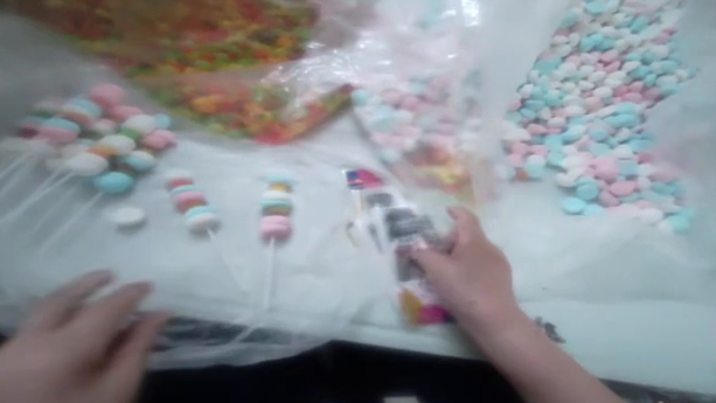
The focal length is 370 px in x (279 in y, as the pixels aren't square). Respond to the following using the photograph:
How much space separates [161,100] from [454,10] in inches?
14.34

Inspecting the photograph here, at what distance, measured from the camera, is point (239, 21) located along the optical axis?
0.536 metres

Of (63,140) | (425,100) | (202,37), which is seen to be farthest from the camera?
(202,37)

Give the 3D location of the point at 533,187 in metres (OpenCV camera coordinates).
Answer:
(0.224, -0.023, 0.454)

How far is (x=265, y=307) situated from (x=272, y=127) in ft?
0.822

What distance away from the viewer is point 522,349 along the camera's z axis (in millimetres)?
289

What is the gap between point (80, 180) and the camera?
395 millimetres

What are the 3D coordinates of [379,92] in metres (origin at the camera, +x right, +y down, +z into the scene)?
(0.028, -0.184, 0.452)

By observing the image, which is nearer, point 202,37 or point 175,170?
point 175,170

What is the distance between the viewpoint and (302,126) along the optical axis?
1.451 ft

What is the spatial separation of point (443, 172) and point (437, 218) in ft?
0.240

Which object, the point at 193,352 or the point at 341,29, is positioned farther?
the point at 341,29

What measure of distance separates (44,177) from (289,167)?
229mm

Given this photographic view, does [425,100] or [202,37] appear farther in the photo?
[202,37]

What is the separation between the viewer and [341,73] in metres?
0.447

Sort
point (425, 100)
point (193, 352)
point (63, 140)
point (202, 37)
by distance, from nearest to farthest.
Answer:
point (193, 352)
point (63, 140)
point (425, 100)
point (202, 37)

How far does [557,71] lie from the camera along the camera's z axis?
19.53 inches

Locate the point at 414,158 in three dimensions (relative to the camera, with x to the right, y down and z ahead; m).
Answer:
(0.069, -0.069, 0.434)

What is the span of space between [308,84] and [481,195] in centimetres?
26.5

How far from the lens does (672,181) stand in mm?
440

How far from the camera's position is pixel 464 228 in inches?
13.73

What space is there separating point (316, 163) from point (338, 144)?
4.7 centimetres

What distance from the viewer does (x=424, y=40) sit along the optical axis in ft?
1.435
